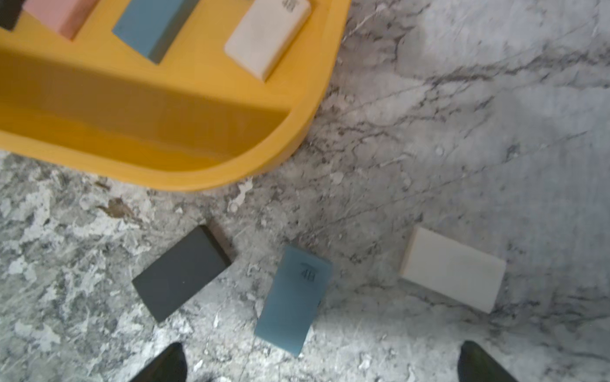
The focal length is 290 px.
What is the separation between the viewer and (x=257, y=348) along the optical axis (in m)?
0.156

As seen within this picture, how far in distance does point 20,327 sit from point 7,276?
28 mm

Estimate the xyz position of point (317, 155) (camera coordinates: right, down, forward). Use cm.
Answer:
(0.8, -1.8, 16.0)

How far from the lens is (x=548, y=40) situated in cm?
15.1

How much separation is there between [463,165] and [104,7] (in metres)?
0.218

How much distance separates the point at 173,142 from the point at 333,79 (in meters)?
0.094

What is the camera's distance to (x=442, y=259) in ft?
0.457

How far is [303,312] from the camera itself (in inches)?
5.74

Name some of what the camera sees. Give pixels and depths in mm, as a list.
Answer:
- marble table [550,122]: 147 mm

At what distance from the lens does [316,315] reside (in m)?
0.153

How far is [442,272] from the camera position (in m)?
0.139

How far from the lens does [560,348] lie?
13.7cm

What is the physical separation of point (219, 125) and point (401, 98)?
0.328 ft

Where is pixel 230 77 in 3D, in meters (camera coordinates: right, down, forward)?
(-0.041, -0.058, 0.166)

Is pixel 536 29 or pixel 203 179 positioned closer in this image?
pixel 203 179

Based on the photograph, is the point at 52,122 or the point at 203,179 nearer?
the point at 203,179

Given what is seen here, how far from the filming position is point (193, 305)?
162mm

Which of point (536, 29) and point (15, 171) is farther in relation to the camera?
point (15, 171)
